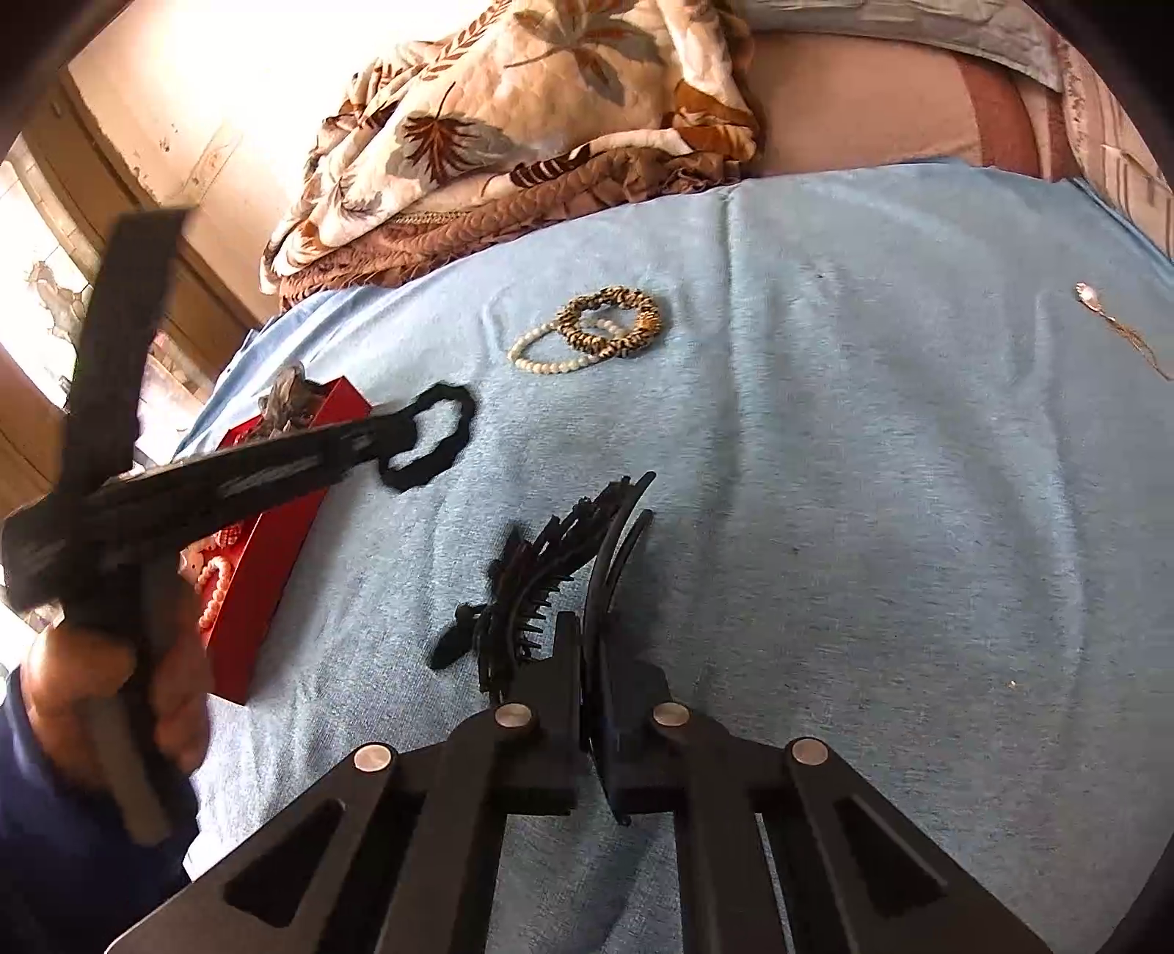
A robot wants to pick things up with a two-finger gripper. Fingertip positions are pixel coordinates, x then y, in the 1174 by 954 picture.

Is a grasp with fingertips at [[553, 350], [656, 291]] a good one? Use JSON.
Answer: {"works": true}

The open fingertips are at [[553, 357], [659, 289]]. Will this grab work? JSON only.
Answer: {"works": true}

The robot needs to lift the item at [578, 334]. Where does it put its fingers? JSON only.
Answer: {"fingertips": [[566, 371], [631, 284]]}

